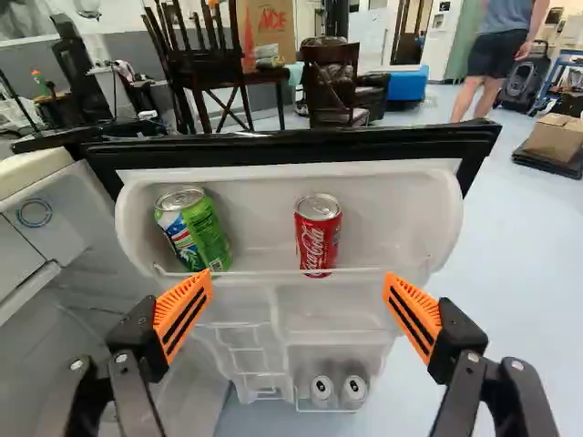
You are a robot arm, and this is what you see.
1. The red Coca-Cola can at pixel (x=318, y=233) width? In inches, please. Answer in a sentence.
The red Coca-Cola can at pixel (x=318, y=233) is approximately 2.0in in width.
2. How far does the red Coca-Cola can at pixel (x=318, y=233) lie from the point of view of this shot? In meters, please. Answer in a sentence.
The distance between the lens and the red Coca-Cola can at pixel (x=318, y=233) is 0.244m.
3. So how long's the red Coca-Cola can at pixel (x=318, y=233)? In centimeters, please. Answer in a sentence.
The longest visible dimension of the red Coca-Cola can at pixel (x=318, y=233) is 9.6cm.
